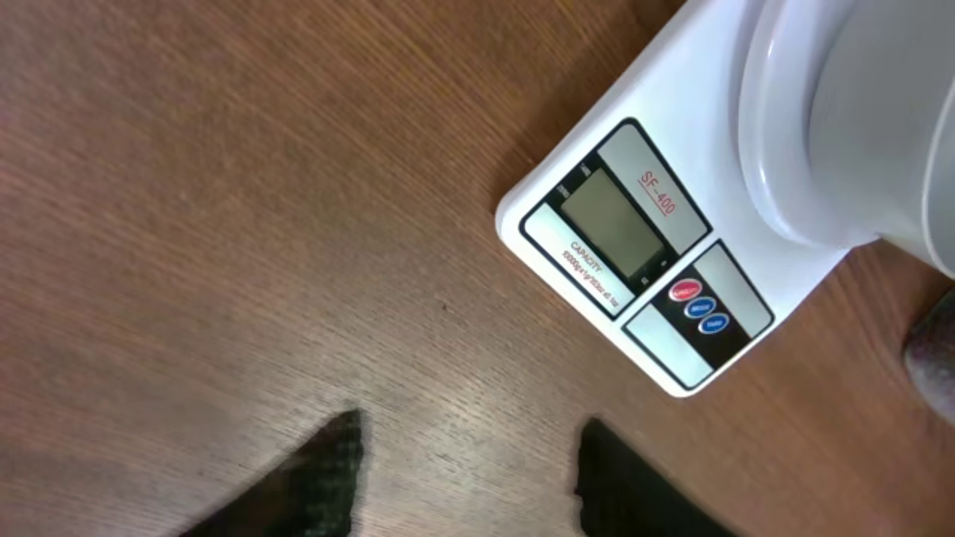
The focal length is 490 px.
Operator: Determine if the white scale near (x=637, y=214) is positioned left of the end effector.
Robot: No
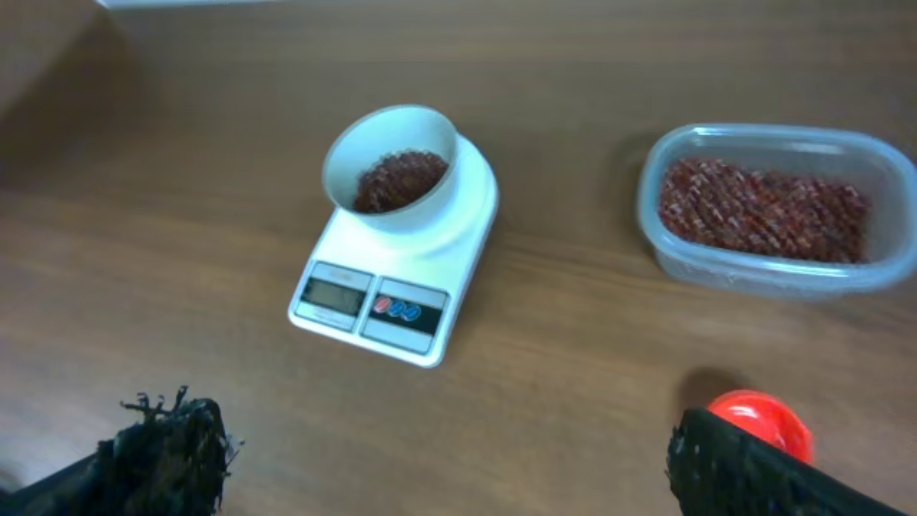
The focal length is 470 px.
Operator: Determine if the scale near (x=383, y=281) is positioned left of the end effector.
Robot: Yes
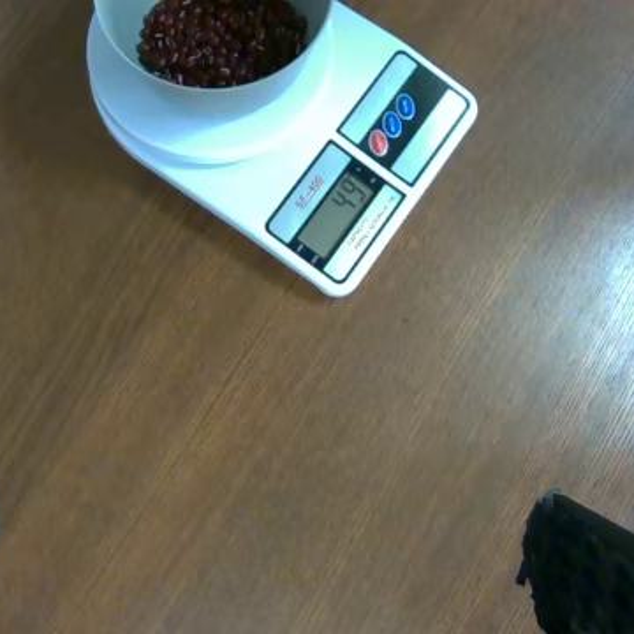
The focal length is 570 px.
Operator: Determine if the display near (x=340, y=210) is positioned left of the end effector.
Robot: No
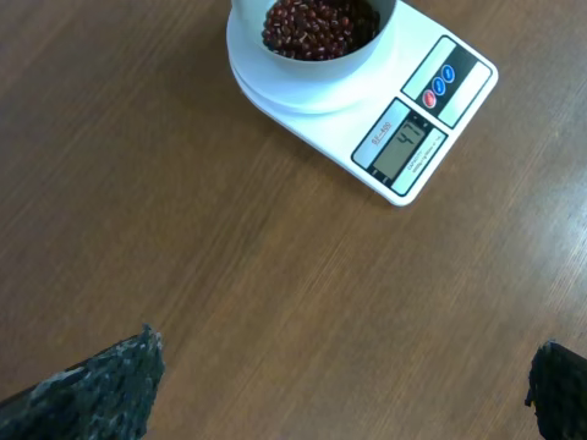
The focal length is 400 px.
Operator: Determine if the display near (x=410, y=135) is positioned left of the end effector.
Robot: No
